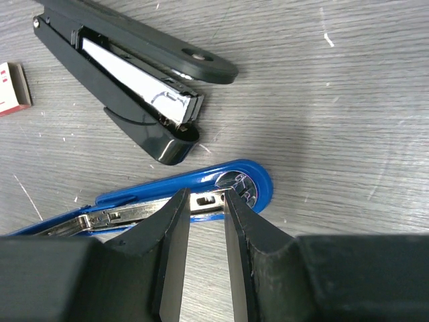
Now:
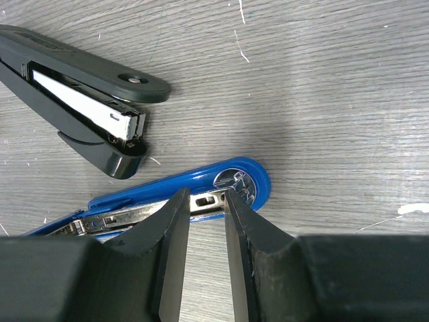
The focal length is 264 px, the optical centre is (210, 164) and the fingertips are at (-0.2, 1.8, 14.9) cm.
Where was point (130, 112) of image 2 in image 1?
[187, 92]
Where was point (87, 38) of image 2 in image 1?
[144, 7]
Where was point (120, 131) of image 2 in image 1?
[176, 112]
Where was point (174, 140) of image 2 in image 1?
[230, 128]
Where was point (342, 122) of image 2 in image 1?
out of view
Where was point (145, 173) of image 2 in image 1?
[192, 161]
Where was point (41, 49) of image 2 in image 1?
[98, 14]
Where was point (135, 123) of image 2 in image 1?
[193, 104]
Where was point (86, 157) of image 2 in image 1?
[133, 138]
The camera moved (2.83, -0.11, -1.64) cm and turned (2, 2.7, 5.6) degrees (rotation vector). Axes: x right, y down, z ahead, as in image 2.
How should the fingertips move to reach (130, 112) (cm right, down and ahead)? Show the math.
Same point in image 1: (187, 92)
Lens distortion: small
Corrected for the turn = (187, 92) rotated by (-2, -2.7, -5.6) degrees = (168, 105)
Parallax in x = 168 - 130 = 38 px
Pixels from centre = 168 - 210 = -42 px
Depth = (focal length · move right - pixels from centre · move ahead) / parallax = (264 · 2.83 - (-42) · (-1.64)) / 38 = (747.12 - 68.88) / 38 = 678.24 / 38 = 17.8 cm
Right of the camera = (x - centre x) · depth / focal length = (130 - 210) · 17.8 / 264 = -5.4 cm
Down from the camera = (y - centre y) · depth / focal length = (112 - 164) · 17.8 / 264 = -3.5 cm
From the fingertips = (right, down, depth) - fingertips = (-5.4, -3.5, 17.8) - (-0.2, 1.8, 14.9) = (-5.2, -5.3, 2.9) cm
Is that point where the fingertips would close? no
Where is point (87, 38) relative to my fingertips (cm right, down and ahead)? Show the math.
Same point in image 1: (144, 7)
Lens distortion: small
Corrected for the turn = (144, 7) rotated by (-2, -2.7, -5.6) degrees = (117, 25)
Parallax in x = 117 - 87 = 30 px
Pixels from centre = 117 - 210 = -93 px
Depth = (focal length · move right - pixels from centre · move ahead) / parallax = (264 · 2.83 - (-93) · (-1.64)) / 30 = (747.12 - 152.52) / 30 = 594.6 / 30 = 19.8 cm
Right of the camera = (x - centre x) · depth / focal length = (87 - 210) · 19.8 / 264 = -9.2 cm
Down from the camera = (y - centre y) · depth / focal length = (38 - 164) · 19.8 / 264 = -9.5 cm
From the fingertips = (right, down, depth) - fingertips = (-9.2, -9.5, 19.8) - (-0.2, 1.8, 14.9) = (-9.0, -11.3, 4.9) cm
Is that point where the fingertips would close? no
